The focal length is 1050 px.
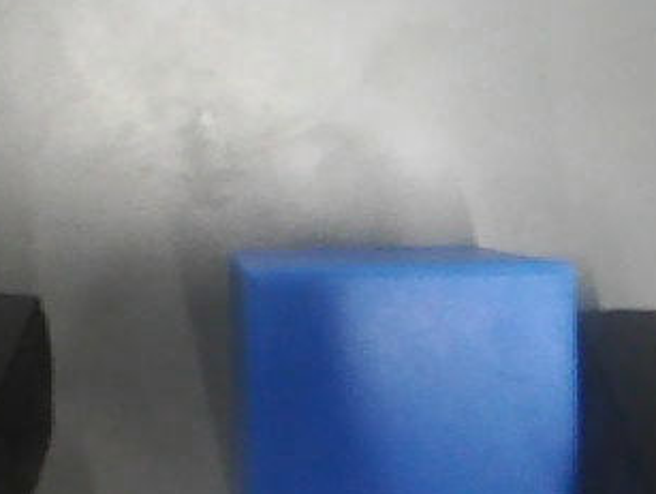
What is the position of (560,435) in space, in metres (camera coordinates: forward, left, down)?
(0.113, -0.024, 0.019)

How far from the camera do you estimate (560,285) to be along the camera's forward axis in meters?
0.113

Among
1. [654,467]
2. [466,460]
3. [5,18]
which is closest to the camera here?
[654,467]

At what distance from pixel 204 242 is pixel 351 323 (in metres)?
0.044

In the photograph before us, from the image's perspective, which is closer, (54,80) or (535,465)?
(535,465)

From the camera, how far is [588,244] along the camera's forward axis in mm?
156

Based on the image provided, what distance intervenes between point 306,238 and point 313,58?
1.01 inches

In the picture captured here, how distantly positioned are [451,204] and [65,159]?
5.5cm

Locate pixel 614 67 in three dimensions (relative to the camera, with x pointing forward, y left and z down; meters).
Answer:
(0.156, -0.042, -0.027)

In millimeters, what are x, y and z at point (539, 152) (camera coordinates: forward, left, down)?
(155, -31, -14)

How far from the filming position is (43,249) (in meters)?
0.146

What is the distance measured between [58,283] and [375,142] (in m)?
0.049

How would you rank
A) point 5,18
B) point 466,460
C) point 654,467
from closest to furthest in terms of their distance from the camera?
point 654,467
point 466,460
point 5,18

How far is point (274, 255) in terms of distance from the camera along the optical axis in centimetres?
12.3

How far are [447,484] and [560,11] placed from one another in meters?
0.076

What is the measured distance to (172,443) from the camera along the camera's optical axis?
0.489ft

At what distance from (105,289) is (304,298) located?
0.155 feet

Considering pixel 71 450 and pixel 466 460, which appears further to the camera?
pixel 71 450

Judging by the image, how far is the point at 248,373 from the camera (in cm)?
11.0

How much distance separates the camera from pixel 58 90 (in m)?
0.145

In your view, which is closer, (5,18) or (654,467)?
(654,467)

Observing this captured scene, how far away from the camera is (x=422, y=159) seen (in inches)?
6.00

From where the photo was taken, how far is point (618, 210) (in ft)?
0.515
